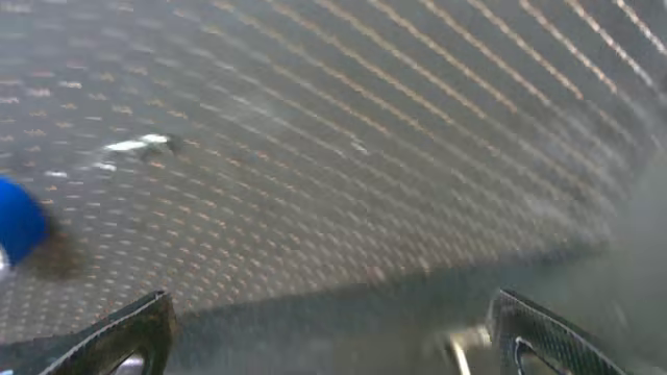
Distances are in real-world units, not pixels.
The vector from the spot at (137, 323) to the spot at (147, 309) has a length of 0.4 centimeters.
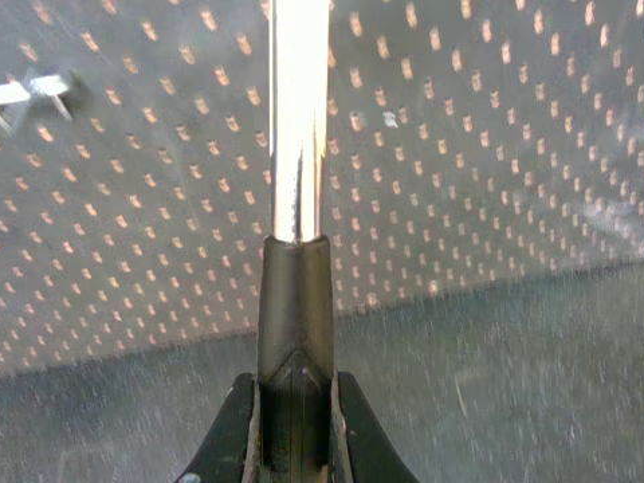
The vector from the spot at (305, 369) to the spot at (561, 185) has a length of 28.5 centimeters.
